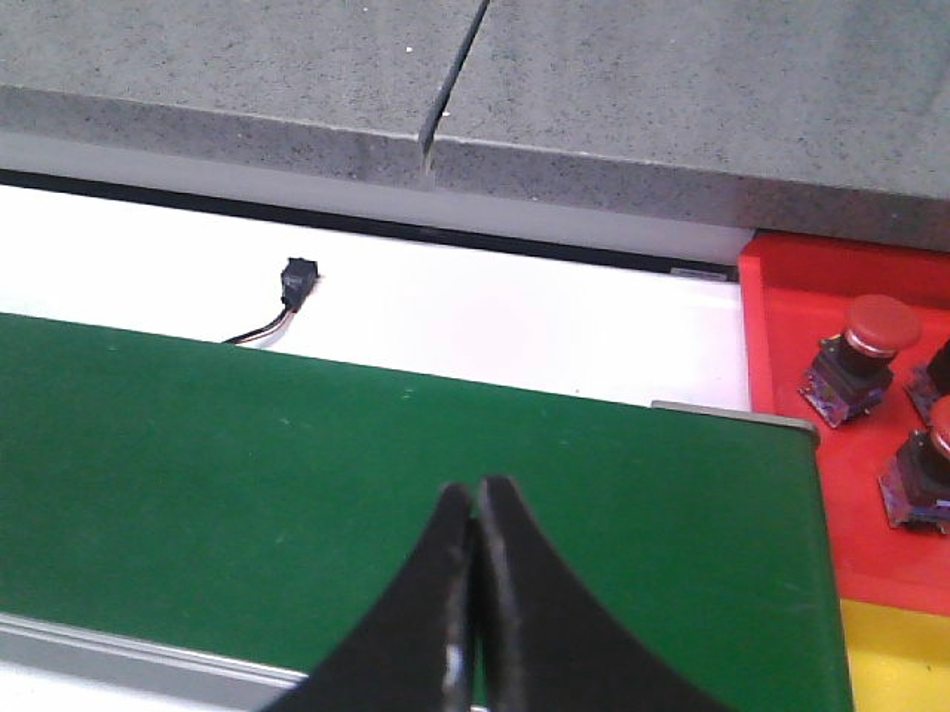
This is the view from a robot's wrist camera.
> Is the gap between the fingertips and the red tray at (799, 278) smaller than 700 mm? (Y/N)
Y
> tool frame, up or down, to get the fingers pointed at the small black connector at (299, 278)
down
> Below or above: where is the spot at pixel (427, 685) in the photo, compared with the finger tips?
below
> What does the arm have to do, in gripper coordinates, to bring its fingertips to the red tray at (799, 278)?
right by 215 mm, then down by 64 mm, then forward by 380 mm
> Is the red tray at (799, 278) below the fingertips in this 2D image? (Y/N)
N
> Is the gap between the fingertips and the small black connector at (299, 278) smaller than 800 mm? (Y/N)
Y
